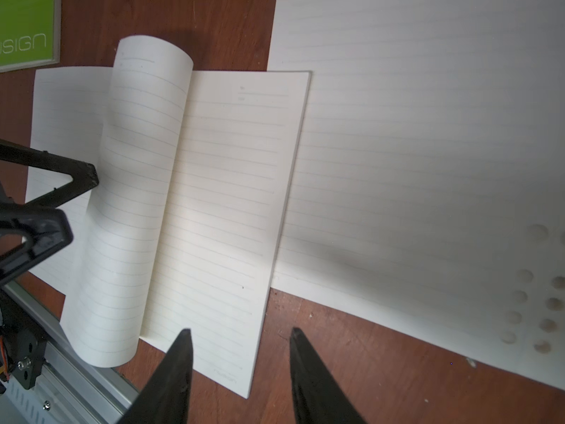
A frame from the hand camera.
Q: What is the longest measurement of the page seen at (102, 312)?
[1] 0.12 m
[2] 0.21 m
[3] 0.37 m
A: 2
